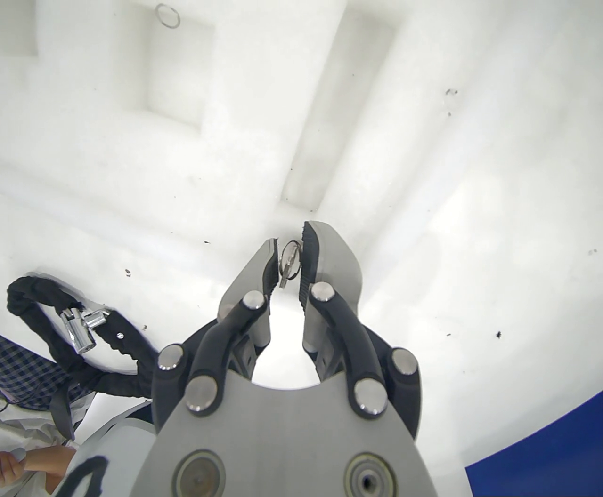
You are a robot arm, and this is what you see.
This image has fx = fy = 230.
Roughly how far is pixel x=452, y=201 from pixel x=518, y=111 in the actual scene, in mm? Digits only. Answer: 59
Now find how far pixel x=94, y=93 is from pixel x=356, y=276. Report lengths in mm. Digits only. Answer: 182
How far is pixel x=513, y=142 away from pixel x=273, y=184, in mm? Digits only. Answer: 144
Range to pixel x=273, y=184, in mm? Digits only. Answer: 138
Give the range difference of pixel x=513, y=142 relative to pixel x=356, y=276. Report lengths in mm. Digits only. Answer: 24
